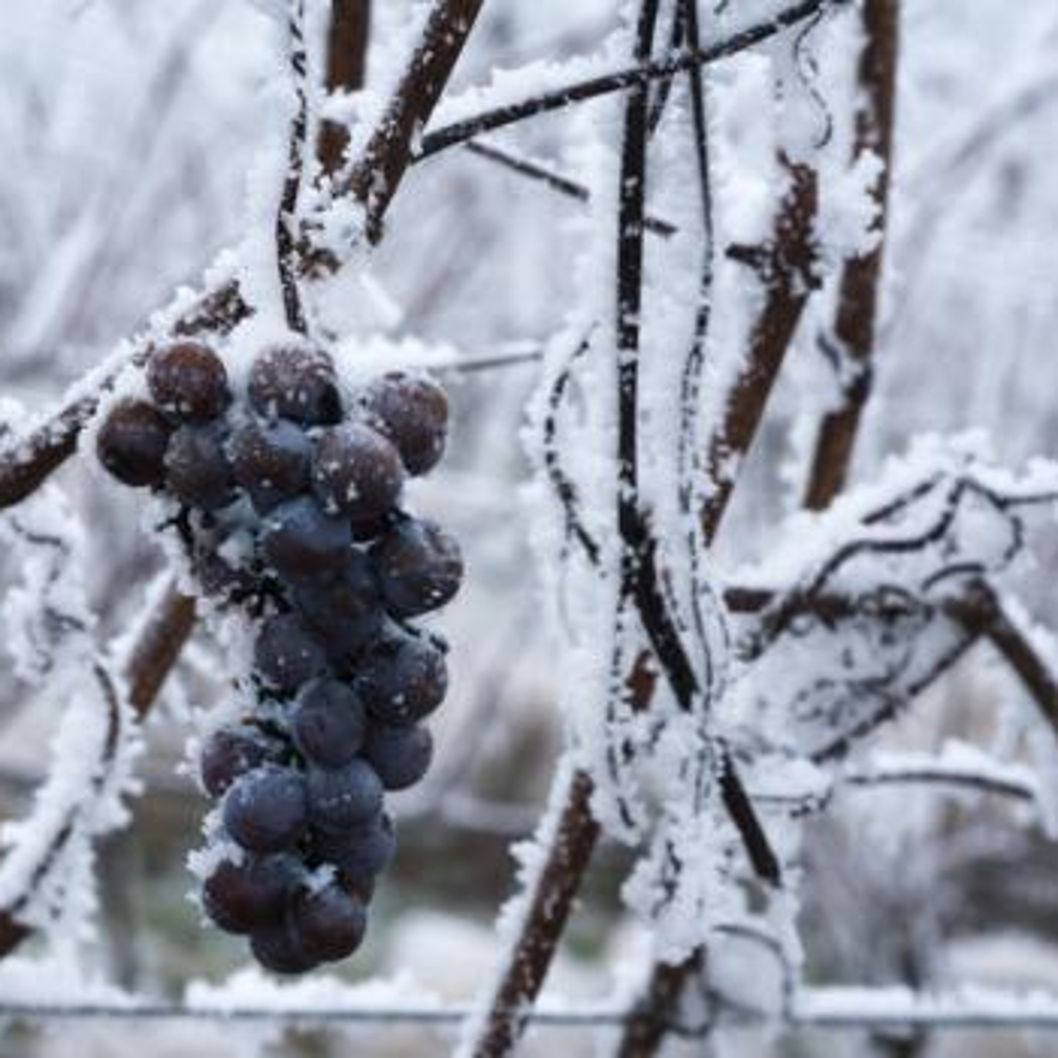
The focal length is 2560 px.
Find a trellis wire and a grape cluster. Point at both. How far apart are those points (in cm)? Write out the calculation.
Trellis wire: pixel (563, 1014), depth ≈ 48.2 cm
Grape cluster: pixel (309, 618), depth ≈ 35.5 cm
Difference in the image plane ≈ 9.1 cm
Depth difference = 48.2 - 35.5 = 12.7 cm
Distance = sqrt(difference in the image plane^2 + depth difference^2) = sqrt(9.1^2 + 12.7^2) = 15.6 cm
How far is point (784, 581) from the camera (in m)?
0.475
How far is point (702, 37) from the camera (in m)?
0.380
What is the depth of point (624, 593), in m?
0.405
